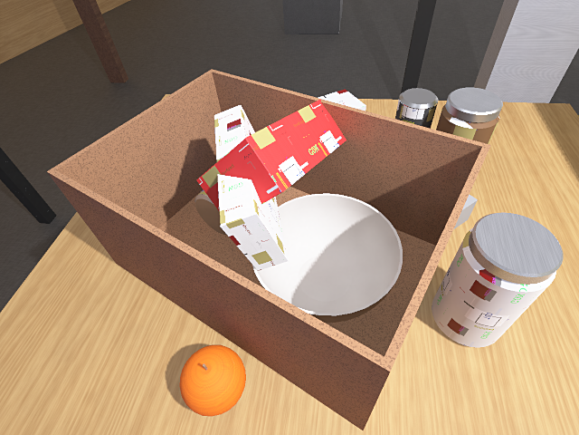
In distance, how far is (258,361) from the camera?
0.389 meters

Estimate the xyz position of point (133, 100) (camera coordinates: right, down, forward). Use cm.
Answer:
(-112.4, -84.4, 249.9)

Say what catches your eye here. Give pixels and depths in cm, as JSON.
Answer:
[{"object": "jar", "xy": [495, 277], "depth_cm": 29.7}, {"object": "bowl", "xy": [334, 256], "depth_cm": 46.9}, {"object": "box", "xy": [244, 200], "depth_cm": 32.2}]

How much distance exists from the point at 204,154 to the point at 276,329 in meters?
0.352

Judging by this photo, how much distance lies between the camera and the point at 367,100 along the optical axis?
0.743m

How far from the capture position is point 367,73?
2552 mm

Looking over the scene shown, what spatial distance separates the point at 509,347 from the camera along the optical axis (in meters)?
0.382

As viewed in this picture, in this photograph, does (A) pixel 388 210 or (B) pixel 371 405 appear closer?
(B) pixel 371 405

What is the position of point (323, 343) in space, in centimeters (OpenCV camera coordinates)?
(2.4, 8.8, 24.3)

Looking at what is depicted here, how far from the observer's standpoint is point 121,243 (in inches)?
15.32

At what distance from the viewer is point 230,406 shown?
0.332 meters

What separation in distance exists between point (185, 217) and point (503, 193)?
0.494 m

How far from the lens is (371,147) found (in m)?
0.428

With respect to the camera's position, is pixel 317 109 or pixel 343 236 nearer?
pixel 317 109

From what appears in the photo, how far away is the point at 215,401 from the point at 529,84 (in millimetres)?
1675

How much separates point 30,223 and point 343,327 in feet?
6.210

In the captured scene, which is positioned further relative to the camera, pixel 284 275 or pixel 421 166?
pixel 284 275

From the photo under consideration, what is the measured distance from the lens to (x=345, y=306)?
0.414 m
